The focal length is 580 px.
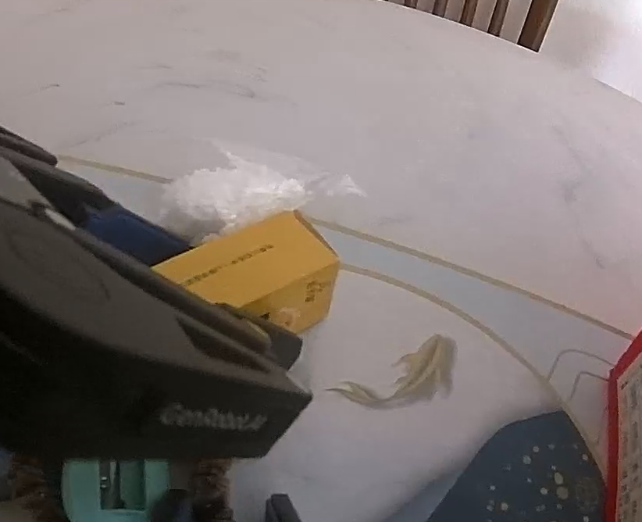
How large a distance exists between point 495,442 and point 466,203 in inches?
5.08

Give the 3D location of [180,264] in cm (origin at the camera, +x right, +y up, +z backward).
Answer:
(-4.5, -0.1, -18.3)

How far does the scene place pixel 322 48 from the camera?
0.38m

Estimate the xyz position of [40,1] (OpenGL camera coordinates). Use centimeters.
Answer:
(-21.8, 22.8, -41.0)

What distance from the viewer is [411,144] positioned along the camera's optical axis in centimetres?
31.2

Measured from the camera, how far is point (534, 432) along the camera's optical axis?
0.20 metres

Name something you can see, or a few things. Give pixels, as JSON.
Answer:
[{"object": "teal sharpener", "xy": [107, 492]}]

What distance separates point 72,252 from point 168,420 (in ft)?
0.10

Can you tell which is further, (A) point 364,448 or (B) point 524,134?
(B) point 524,134

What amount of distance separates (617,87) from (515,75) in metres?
0.85

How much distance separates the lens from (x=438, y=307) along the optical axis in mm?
233

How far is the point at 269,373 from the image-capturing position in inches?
4.25

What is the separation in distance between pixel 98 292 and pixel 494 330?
18.4 centimetres

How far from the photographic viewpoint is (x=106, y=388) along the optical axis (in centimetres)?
7.0

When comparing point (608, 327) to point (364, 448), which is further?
point (608, 327)

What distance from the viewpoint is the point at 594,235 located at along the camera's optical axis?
0.950 feet

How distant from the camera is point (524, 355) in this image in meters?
0.22

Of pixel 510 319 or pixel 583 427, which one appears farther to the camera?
pixel 510 319
